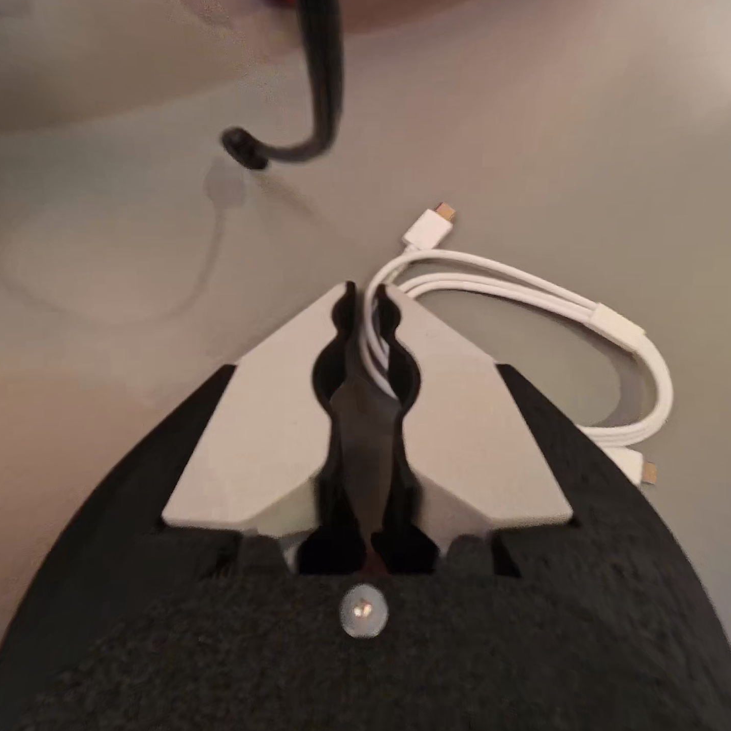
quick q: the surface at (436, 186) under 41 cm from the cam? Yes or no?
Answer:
Yes.
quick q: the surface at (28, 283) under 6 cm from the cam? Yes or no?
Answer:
No.
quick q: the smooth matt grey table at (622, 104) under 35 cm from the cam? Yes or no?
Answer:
Yes.
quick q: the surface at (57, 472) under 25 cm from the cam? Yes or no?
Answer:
Yes.
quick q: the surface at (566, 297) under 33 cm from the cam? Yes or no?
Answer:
Yes.
